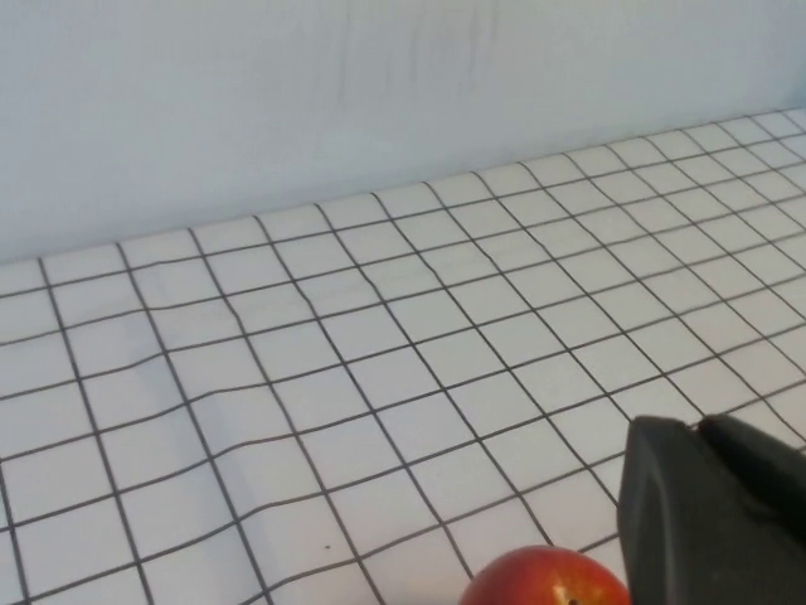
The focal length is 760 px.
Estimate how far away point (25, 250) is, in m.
0.500
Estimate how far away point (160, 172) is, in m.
0.507
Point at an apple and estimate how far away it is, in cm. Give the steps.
Pixel: (544, 579)
Edges: (476, 575), (613, 575)
Apparent size = 613 - 476 = 137 px
Physical size ~ 5.6 cm
Depth = focal length * physical size / apparent size = 760 * 5.6 / 137 = 31.1 cm
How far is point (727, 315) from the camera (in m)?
0.535
